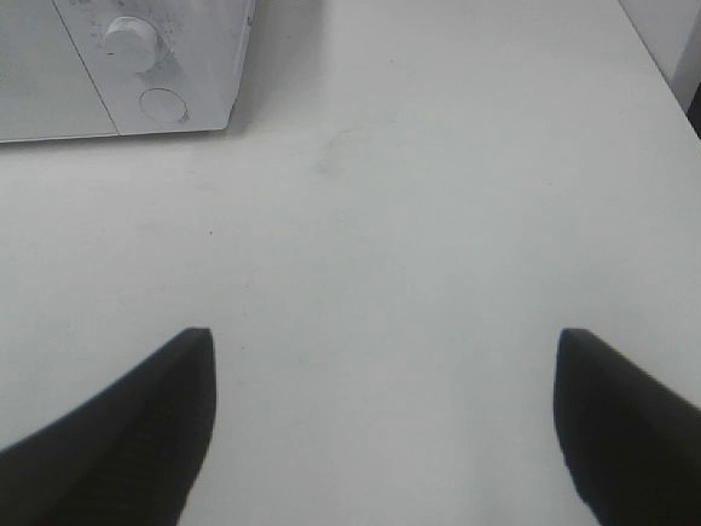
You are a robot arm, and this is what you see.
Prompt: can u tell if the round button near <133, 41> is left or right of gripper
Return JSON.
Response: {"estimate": "left"}

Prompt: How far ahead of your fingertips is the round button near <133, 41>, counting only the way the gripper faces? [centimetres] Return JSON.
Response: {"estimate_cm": 35.0}

